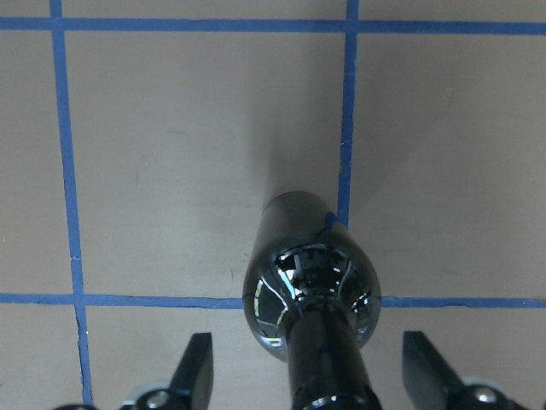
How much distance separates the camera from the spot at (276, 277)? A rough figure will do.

18 cm

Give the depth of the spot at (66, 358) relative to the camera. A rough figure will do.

38 cm

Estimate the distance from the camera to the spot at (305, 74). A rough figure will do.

33 cm

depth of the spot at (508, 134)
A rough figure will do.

34 cm

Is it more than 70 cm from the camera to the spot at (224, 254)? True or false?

false

